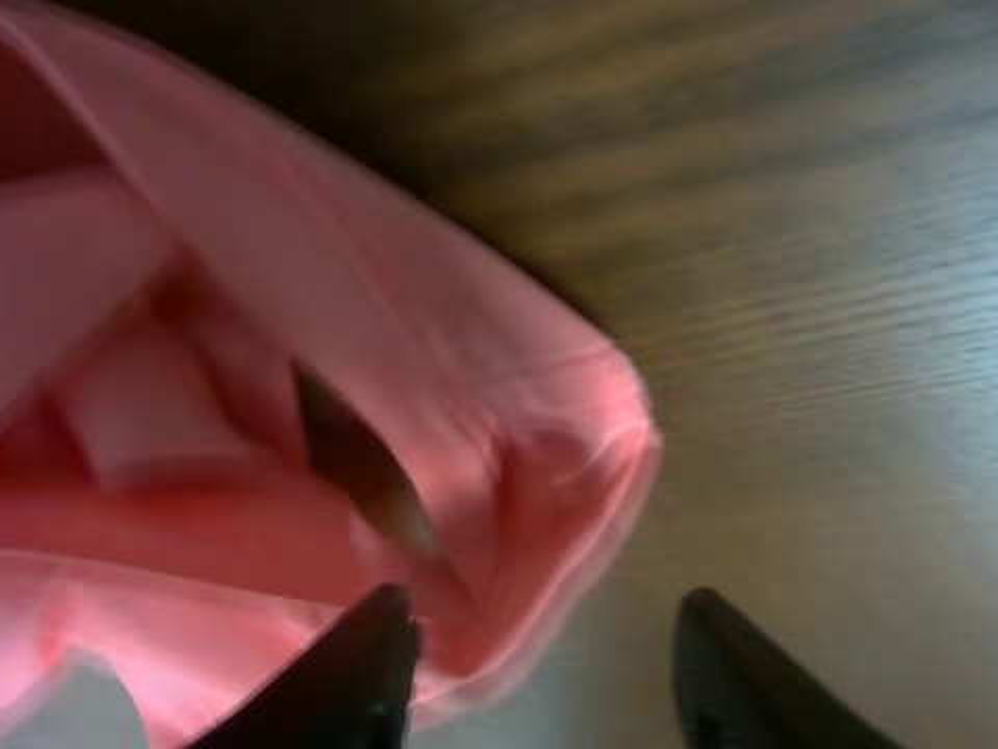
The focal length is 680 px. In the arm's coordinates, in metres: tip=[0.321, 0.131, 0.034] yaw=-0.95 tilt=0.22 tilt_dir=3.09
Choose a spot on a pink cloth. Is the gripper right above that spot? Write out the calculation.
Pink cloth: at (144, 248)
Spot straight below the gripper: (573, 439)
Offset right in the image ~ -0.074 m
Offset up in the image ~ 0.036 m
Image right, in the arm's axes = (cos(yaw), sin(yaw)) = (cos(-0.95), sin(-0.95)) = (0.582, -0.813)
Image up, in the arm's axes = (-sin(yaw), cos(yaw)) = (0.813, 0.582)
Move = offset right * image right + offset up * image up = -0.074 * (0.582, -0.813) + 0.036 * (0.813, 0.582) = (-0.014, 0.081) m
Target = tip + move = (0.321, 0.131) + (-0.014, 0.081) = (0.307, 0.212) m
Distance to move = sqrt((-0.014)**2 + 0.081**2) = 0.082 m
Lined up (within 0.02 m)? 0.082 >= 0.02, so no
